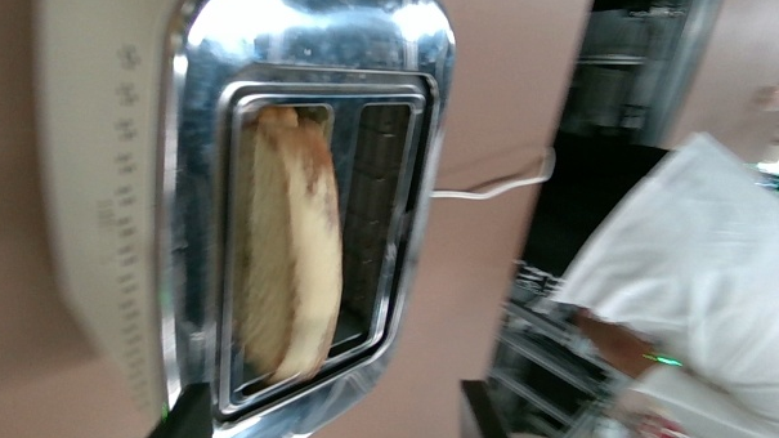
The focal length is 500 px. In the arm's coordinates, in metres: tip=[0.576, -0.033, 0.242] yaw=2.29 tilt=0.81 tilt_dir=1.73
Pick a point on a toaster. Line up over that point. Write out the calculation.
Toaster: at (168, 39)
Spot straight below the gripper: (276, 340)
Error right in the image ≈ -0.006 m
Error up in the image ≈ 0.105 m
Image right, in the arm's axes = (cos(yaw), sin(yaw)) = (cos(2.29), sin(2.29)) = (-0.659, 0.752)
Image up, in the arm's axes = (-sin(yaw), cos(yaw)) = (-0.752, -0.659)
Move = error right * image right + error up * image up = -0.006 * (-0.659, 0.752) + 0.105 * (-0.752, -0.659) = (-0.075, -0.074) m
New position = tip + move = (0.576, -0.033) + (-0.075, -0.074) = (0.501, -0.107) m
Distance to move = sqrt((-0.075)^2 + (-0.074)^2) = 0.105 m
Lined up to begin with (within 0.02 m)? 0.105 >= 0.02, so no
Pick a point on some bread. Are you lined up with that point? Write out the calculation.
Bread: at (291, 287)
Spot straight below the gripper: (276, 340)
Error right in the image ≈ 0.006 m
Error up in the image ≈ 0.024 m
Image right, in the arm's axes = (cos(yaw), sin(yaw)) = (cos(2.29), sin(2.29)) = (-0.659, 0.752)
Image up, in the arm's axes = (-sin(yaw), cos(yaw)) = (-0.752, -0.659)
Move = error right * image right + error up * image up = 0.006 * (-0.659, 0.752) + 0.024 * (-0.752, -0.659) = (-0.022, -0.011) m
New position = tip + move = (0.576, -0.033) + (-0.022, -0.011) = (0.554, -0.044) m
Distance to move = sqrt((-0.022)^2 + (-0.011)^2) = 0.025 m
Lined up (within 0.02 m)? 0.025 >= 0.02, so no
